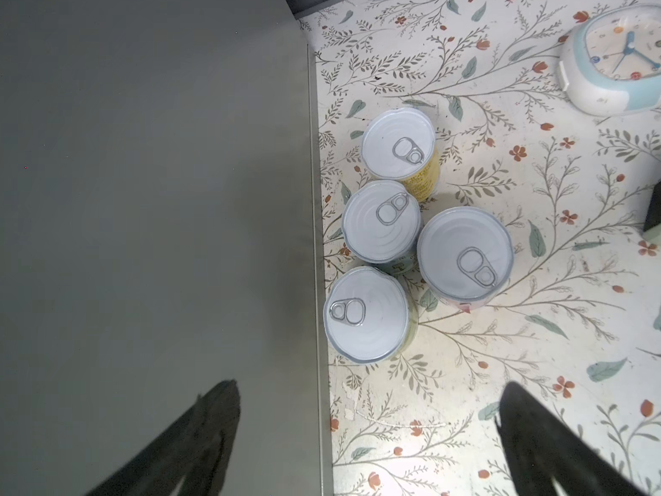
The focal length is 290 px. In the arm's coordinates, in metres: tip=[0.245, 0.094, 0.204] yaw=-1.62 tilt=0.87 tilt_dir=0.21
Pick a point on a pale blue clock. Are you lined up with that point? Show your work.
Pale blue clock: at (628, 58)
Going straight down, the gripper lands at: (427, 367)
Offset right in the image ≈ 0.213 m
Offset up in the image ≈ 0.255 m
Image right, in the arm's axes = (cos(yaw), sin(yaw)) = (cos(-1.62), sin(-1.62)) = (-0.049, -0.999)
Image up, in the arm's axes = (-sin(yaw), cos(yaw)) = (0.999, -0.049)
Move = offset right × image right + offset up × image up = 0.213 × (-0.049, -0.999) + 0.255 × (0.999, -0.049) = (0.244, -0.225) m
New position = tip + move = (0.245, 0.094) + (0.244, -0.225) = (0.489, -0.131) m
Length of the move = √(0.244² + (-0.225)²) = 0.332 m
Lined up (within 0.02 m)? 0.332 ≥ 0.02, so no
